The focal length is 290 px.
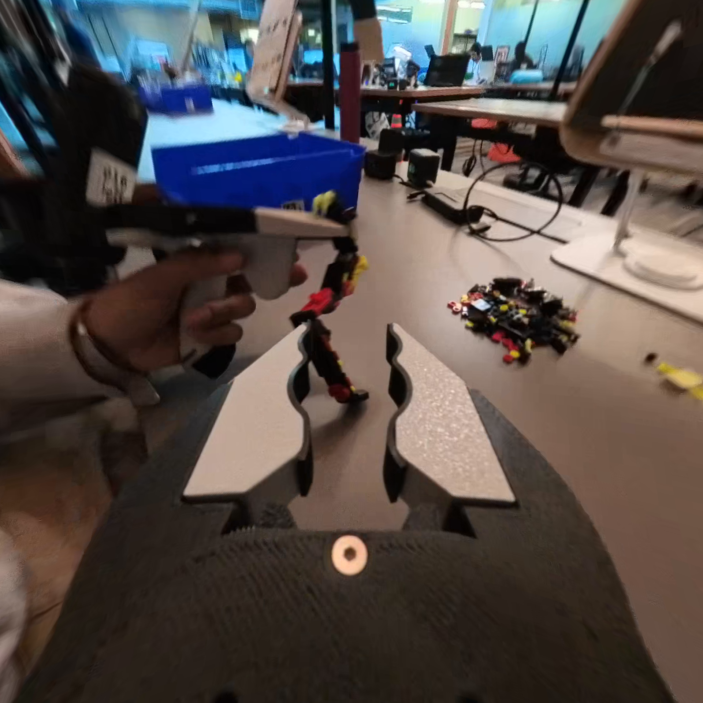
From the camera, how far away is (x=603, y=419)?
8.98 inches

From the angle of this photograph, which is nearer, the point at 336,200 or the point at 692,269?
the point at 336,200

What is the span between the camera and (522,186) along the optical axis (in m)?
2.532

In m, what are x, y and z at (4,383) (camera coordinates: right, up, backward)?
(-0.220, -0.020, -0.186)

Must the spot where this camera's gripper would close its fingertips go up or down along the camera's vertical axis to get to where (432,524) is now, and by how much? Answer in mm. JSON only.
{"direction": "down", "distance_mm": 48}

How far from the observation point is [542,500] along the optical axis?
62 mm

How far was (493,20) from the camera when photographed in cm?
496.7

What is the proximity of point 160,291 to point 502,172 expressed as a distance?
4273mm

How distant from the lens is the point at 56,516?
7.09 inches

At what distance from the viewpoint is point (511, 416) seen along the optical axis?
0.751ft

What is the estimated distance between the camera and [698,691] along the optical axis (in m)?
0.129

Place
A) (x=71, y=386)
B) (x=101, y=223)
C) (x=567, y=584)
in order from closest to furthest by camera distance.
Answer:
(x=567, y=584) < (x=101, y=223) < (x=71, y=386)

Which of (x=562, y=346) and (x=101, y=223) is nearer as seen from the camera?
(x=101, y=223)

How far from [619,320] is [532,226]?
26.3 centimetres

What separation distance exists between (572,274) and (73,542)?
547 mm

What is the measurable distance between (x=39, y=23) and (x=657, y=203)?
4200 mm

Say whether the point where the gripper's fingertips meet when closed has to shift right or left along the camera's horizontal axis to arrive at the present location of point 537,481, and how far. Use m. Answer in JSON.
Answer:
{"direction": "right", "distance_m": 0.041}

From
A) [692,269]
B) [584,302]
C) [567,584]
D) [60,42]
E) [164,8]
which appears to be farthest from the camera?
[164,8]

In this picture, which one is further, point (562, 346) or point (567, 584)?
point (562, 346)

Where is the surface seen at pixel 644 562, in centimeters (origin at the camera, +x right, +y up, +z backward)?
(16.1, -11.6, -16.2)

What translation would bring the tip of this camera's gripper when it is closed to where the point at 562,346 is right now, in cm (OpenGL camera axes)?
(19.8, -1.0, -12.4)

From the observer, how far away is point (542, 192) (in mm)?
2294

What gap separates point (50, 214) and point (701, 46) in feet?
1.786

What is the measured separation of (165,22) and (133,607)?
7299 millimetres

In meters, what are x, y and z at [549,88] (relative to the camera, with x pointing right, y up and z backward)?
(2.182, 2.901, -3.257)

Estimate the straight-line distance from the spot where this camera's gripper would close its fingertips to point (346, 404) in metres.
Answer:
0.100

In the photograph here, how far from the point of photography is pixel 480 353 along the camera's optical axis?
280 millimetres
